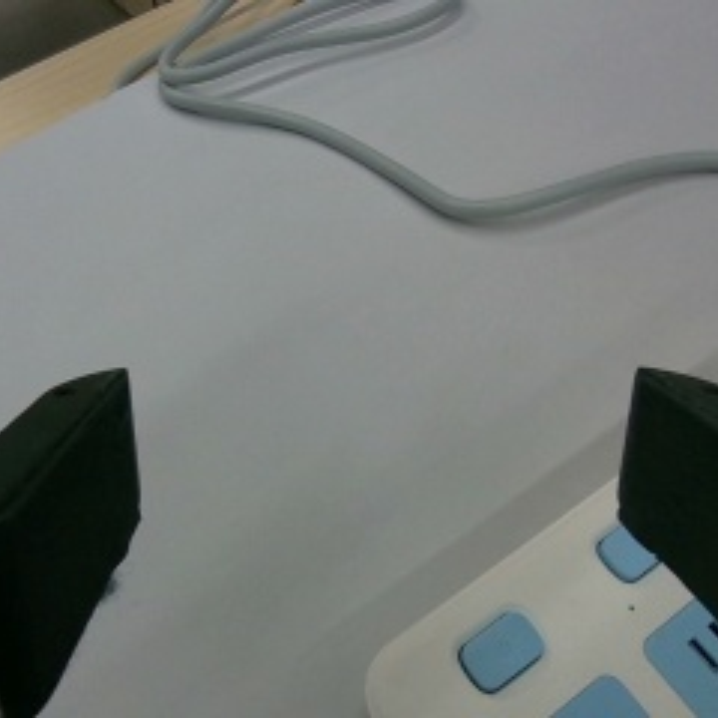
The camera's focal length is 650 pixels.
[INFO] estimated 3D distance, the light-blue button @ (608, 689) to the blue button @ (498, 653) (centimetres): 2.4
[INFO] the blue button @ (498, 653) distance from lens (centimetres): 14.7
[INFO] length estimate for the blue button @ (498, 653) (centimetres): 1.8
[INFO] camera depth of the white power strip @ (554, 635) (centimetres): 14.8
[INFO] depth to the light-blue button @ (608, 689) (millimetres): 141
